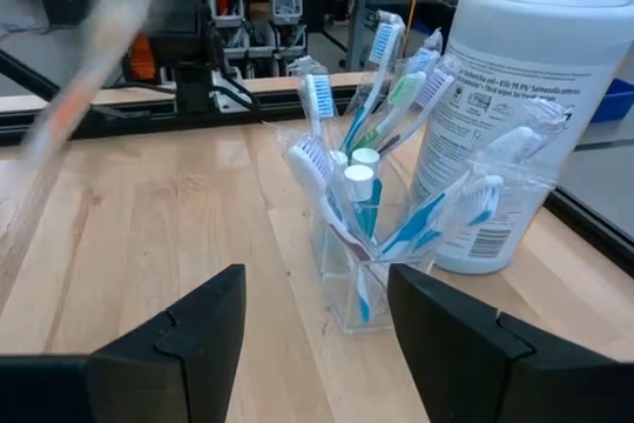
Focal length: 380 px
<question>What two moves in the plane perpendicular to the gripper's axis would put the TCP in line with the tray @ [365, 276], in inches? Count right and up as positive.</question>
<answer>[2, -3]</answer>
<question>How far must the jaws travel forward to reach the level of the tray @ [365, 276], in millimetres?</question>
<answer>130</answer>
